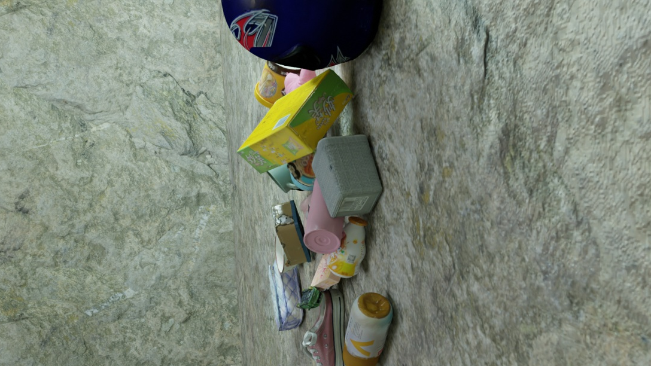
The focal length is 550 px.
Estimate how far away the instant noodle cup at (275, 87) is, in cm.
133.2
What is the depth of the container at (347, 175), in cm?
94.1
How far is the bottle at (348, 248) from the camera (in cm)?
99.8
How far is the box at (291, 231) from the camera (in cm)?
134.8
